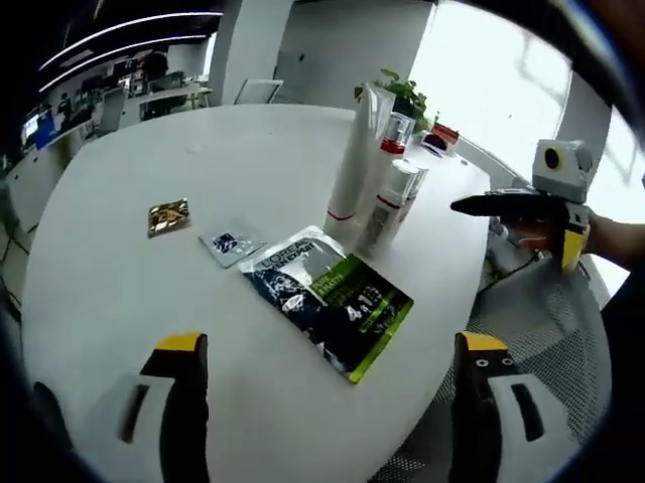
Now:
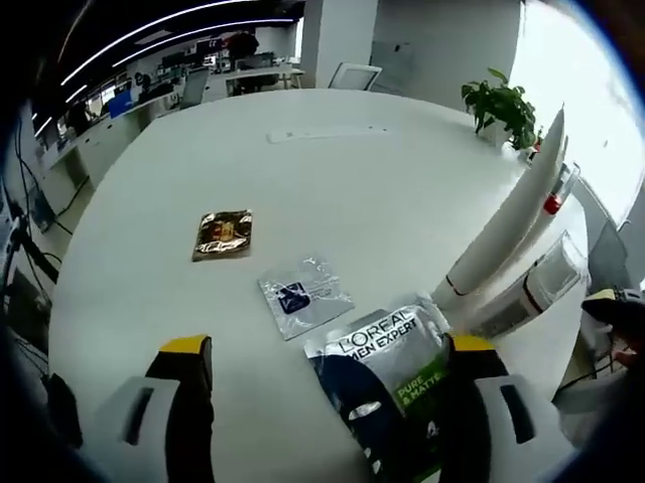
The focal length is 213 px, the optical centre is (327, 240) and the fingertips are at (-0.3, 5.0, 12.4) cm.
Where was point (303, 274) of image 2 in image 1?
[230, 228]
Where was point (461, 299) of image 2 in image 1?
[345, 224]
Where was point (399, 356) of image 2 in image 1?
[307, 264]
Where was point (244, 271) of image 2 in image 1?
[188, 235]
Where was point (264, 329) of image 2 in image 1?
[208, 266]
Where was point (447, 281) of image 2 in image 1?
[328, 213]
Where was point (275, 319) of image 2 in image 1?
[215, 257]
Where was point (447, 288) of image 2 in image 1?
[331, 218]
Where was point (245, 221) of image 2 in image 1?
[183, 206]
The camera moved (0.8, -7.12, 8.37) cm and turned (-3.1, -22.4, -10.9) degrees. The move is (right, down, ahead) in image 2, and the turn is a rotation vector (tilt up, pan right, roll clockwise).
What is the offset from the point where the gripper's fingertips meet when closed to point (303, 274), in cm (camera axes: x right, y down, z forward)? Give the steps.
In image 1: (230, 228)
Lens distortion: small
With the camera's turn undone = (230, 228) rotated by (3.1, 22.4, 10.9) degrees = (323, 209)
Disparity in y = 209 - 274 = -65 px
Pixels from centre = 209 - 240 = -31 px
Depth = (focal length * move down - pixels from centre * move ahead) / disparity = (213 * (-7.12) - (-31) * 8.37) / (-65) = (-1516.56 - (-259.47)) / (-65) = -1257.09 / (-65) = 19.3 cm
Right of the camera = (x - centre x) * depth / focal length = (303 - 327) * 19.3 / 213 = -2.2 cm
Down from the camera = (y - centre y) * depth / focal length = (274 - 240) * 19.3 / 213 = 3.1 cm
Offset = (right, down, depth) - fingertips = (-2.2, 3.1, 19.3) - (-0.3, 5.0, 12.4) = (-1.9, -1.9, 6.9) cm
Between the fingers? no
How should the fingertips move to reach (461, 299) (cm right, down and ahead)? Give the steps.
In image 1: (345, 224)
Lens distortion: too large to triangulate
Depth ≈ 15.0 cm
Right of the camera ≈ 11.4 cm
Down from the camera ≈ 5.0 cm
Offset = (right, down, depth) - fingertips = (11.4, 5.0, 15.0) - (-0.3, 5.0, 12.4) = (11.7, 0.0, 2.6) cm
Between the fingers? no
